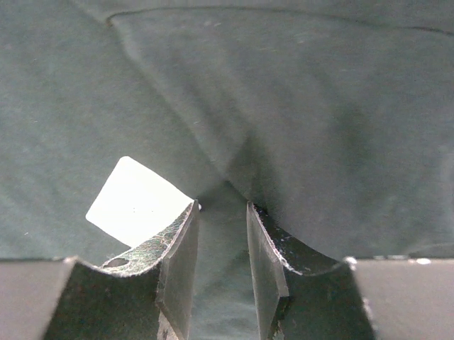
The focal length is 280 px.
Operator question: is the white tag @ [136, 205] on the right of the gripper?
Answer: No
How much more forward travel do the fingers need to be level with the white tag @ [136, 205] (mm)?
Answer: 8 millimetres
